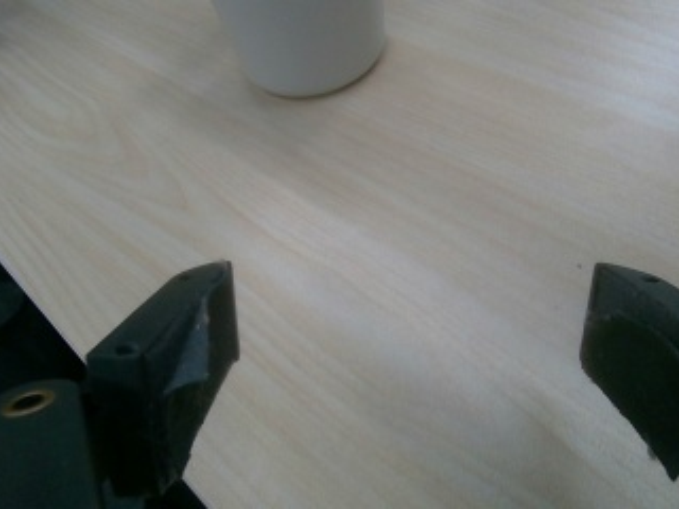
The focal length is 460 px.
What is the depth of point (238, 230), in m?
0.174
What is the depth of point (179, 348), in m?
0.071
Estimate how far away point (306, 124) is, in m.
0.199
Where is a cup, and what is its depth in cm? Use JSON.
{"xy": [302, 41], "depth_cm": 18.2}
